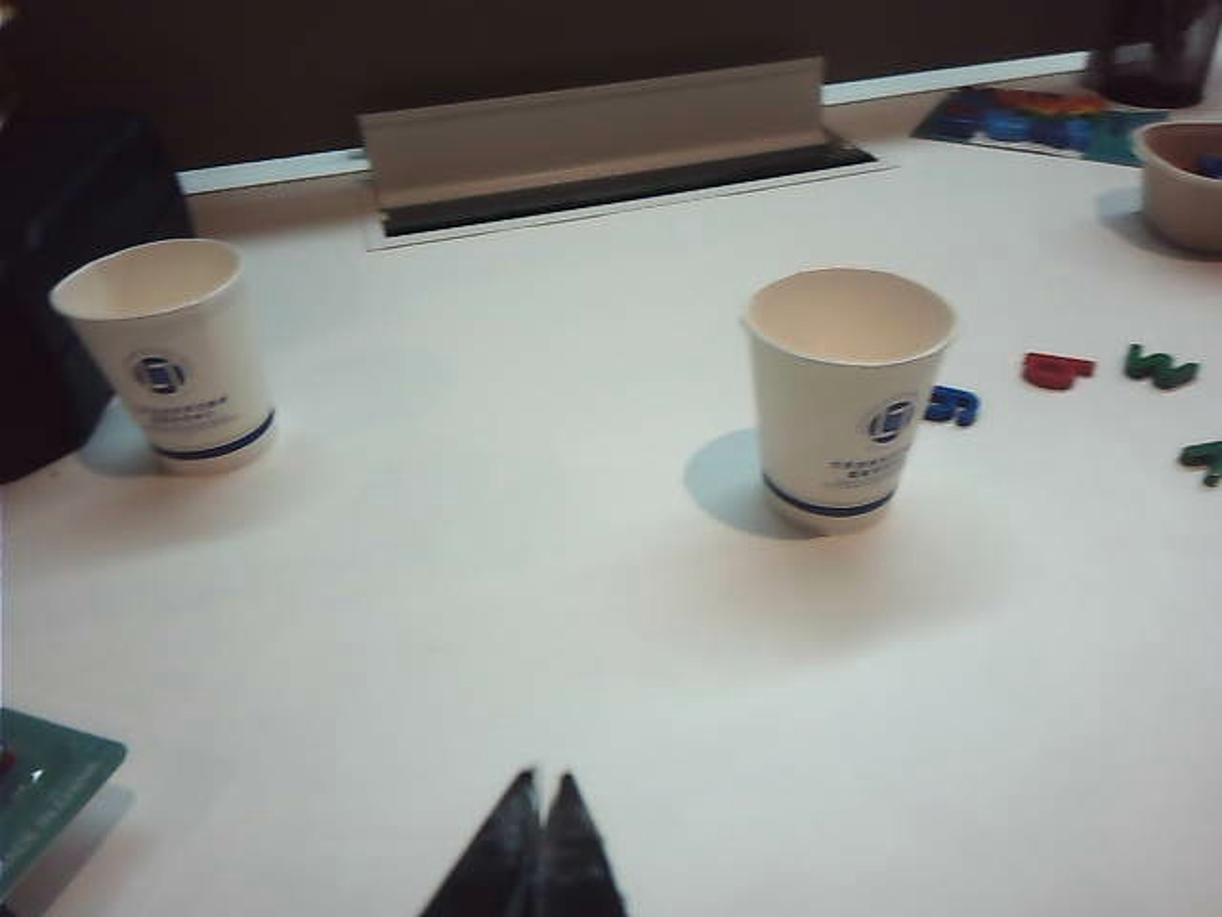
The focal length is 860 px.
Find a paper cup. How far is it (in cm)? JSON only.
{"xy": [850, 392], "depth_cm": 29.2}
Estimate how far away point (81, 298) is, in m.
0.356
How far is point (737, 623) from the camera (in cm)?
30.9
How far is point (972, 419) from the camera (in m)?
0.396
